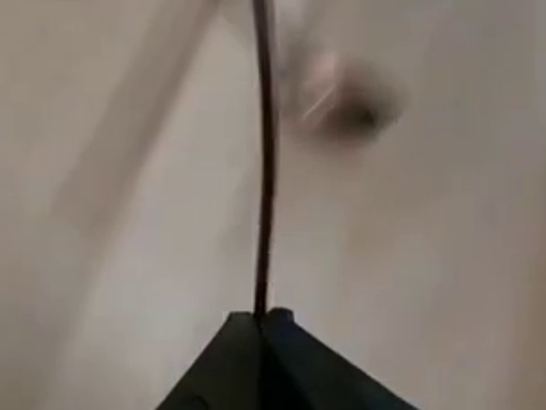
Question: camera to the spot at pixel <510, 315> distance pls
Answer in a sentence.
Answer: The distance from the camera to the spot at pixel <510, 315> is 29.0 centimeters.

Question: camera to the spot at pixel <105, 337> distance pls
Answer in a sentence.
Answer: The distance from the camera to the spot at pixel <105, 337> is 21.2 centimeters.

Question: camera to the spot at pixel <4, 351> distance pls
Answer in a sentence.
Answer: The distance from the camera to the spot at pixel <4, 351> is 19.6 centimeters.

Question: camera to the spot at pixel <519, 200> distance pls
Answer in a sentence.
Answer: The distance from the camera to the spot at pixel <519, 200> is 31.2 centimeters.

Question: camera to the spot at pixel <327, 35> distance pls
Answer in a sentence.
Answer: The distance from the camera to the spot at pixel <327, 35> is 29.4 centimeters.

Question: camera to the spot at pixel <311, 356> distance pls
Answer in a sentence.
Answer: The distance from the camera to the spot at pixel <311, 356> is 8.5 centimeters.

